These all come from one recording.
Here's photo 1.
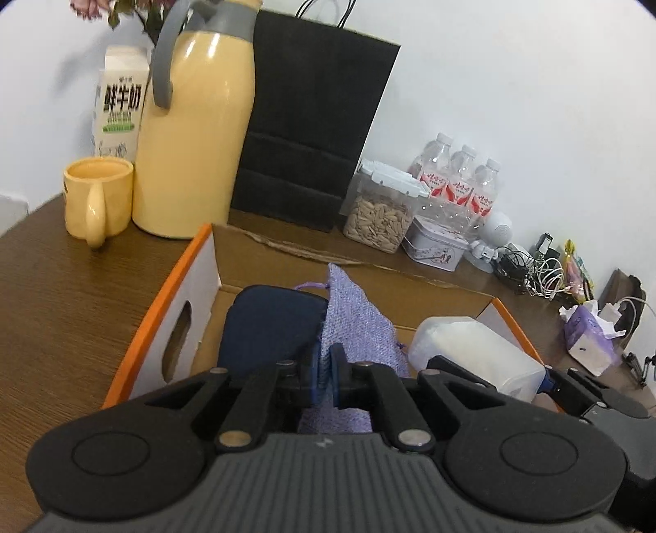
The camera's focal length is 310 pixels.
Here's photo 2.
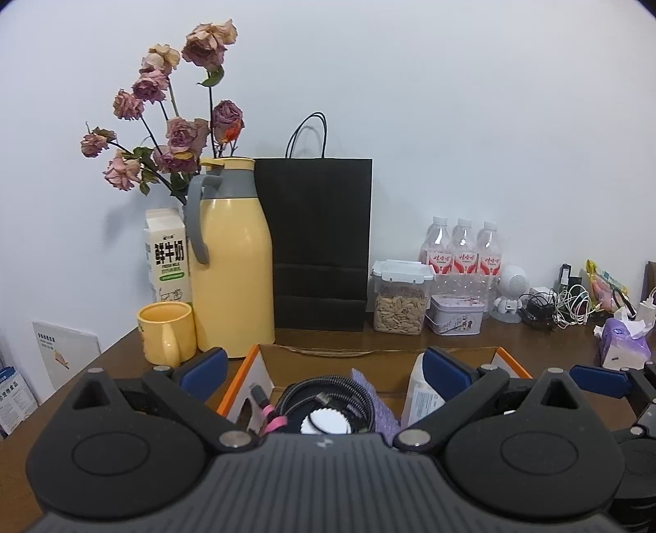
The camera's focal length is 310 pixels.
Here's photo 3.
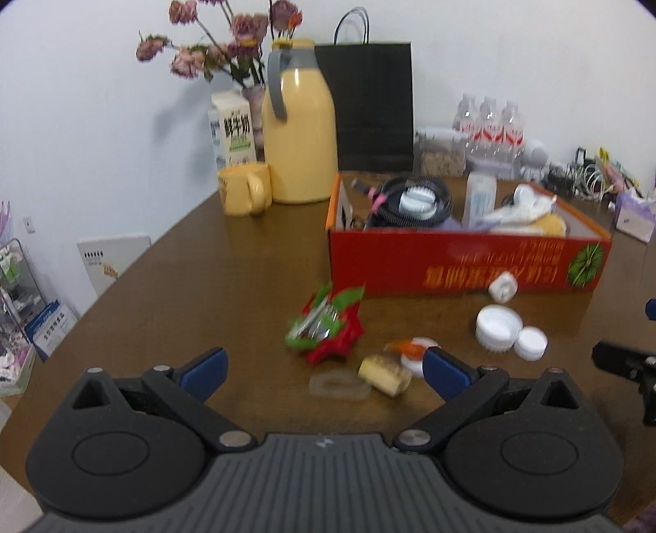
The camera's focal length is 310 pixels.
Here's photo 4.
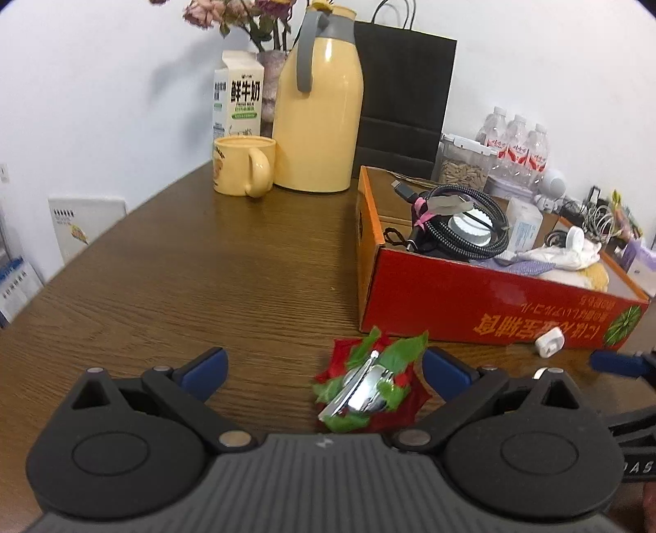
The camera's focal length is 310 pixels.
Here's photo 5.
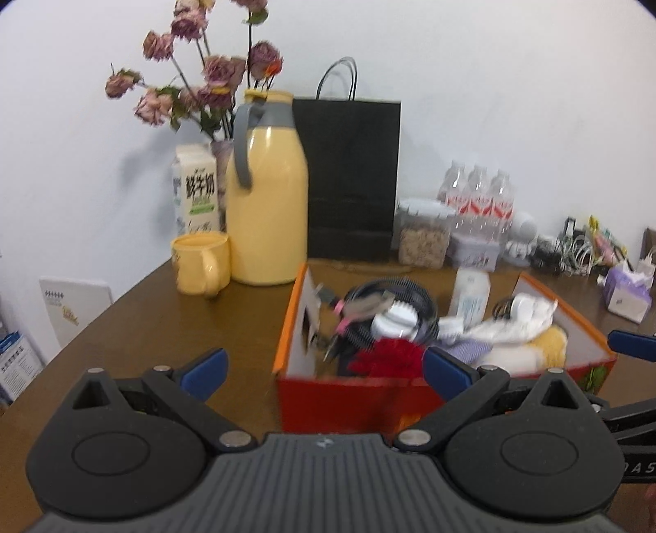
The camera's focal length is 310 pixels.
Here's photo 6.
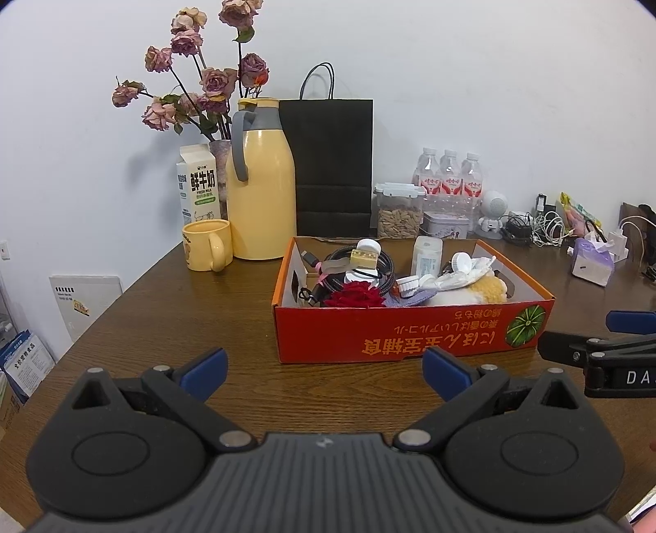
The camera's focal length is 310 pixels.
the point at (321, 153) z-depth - 638 mm
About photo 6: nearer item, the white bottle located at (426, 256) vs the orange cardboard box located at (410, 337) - the orange cardboard box
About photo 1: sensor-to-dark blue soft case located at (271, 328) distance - 164 mm
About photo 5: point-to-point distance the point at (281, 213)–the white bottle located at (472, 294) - 294 mm
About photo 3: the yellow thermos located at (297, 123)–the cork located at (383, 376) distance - 438 mm
